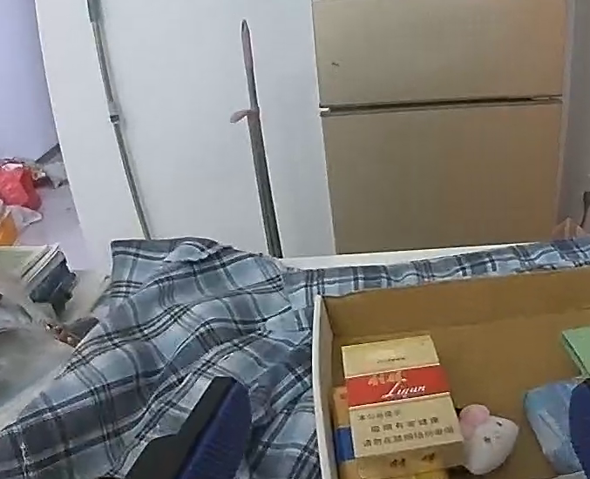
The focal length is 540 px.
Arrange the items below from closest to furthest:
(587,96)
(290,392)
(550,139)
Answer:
(290,392) < (550,139) < (587,96)

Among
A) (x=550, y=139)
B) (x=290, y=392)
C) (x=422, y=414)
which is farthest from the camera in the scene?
(x=550, y=139)

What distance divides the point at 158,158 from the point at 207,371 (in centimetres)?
145.4

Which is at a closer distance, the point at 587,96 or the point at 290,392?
the point at 290,392

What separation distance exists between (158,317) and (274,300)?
10.6 centimetres

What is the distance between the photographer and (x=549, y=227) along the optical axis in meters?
1.152

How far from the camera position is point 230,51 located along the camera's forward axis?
153.3 cm

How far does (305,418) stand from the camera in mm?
332

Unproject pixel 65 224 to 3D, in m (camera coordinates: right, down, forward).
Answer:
(-1.191, -0.077, 2.584)

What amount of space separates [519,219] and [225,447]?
3.866ft

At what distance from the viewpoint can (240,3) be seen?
4.798ft

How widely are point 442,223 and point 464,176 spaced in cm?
12.3

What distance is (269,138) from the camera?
1651 millimetres

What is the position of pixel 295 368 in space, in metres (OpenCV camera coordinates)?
(-0.002, 0.090, 0.368)

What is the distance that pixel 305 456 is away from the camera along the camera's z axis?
304 mm

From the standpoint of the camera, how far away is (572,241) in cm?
48.5

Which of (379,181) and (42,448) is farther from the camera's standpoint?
(379,181)

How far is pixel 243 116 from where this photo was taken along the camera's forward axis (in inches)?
49.08

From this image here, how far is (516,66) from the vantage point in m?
0.995

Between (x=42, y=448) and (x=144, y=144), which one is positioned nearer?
(x=42, y=448)

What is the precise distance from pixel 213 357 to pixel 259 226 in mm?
1435

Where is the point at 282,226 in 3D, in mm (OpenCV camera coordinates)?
(-41, -42, 1790)

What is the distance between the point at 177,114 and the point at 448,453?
5.065 ft
